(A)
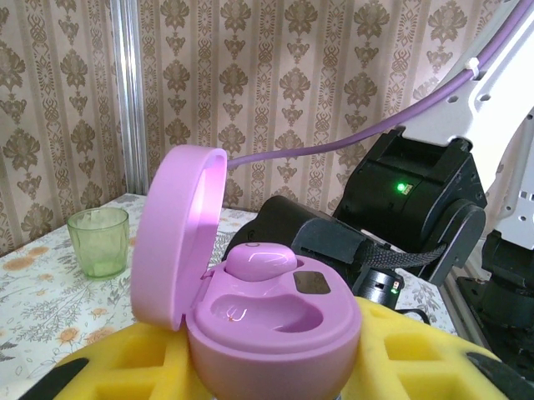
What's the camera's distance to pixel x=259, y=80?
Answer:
727 mm
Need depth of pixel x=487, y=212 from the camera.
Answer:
715 mm
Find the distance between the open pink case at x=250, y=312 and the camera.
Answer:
74 mm
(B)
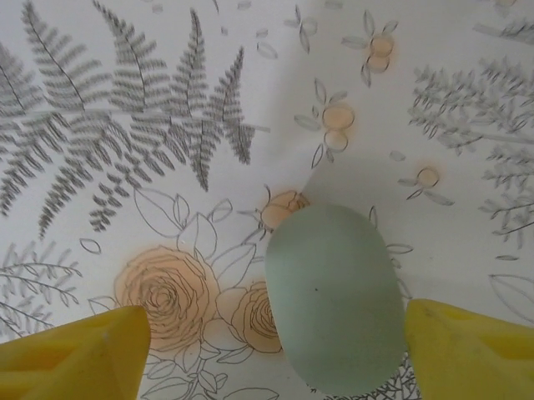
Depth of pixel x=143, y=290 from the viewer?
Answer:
125 mm
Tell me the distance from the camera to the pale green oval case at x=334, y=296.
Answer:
99 mm
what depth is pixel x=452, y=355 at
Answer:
73 mm
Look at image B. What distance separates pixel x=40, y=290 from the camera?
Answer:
125 mm
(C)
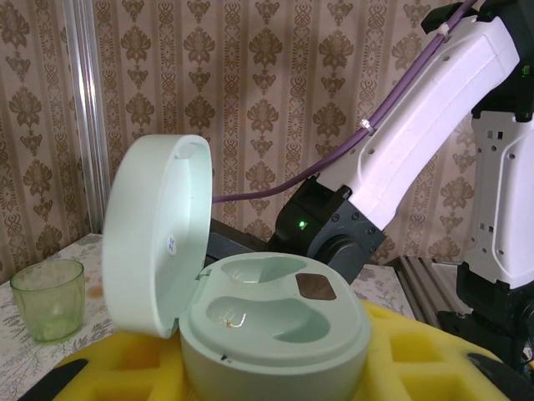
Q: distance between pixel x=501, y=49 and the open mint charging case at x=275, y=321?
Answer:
293 mm
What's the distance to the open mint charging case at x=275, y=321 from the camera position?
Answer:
75 mm
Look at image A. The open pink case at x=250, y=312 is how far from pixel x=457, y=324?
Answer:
487 mm
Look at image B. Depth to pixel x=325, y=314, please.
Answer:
99 mm
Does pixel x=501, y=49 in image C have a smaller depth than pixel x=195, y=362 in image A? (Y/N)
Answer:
N
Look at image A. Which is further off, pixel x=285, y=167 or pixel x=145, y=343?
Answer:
pixel x=285, y=167
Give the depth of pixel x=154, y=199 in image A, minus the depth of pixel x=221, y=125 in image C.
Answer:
-660 mm
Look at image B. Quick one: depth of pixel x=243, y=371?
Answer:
121 mm
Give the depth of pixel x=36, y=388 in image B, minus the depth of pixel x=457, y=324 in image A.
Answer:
-397 mm
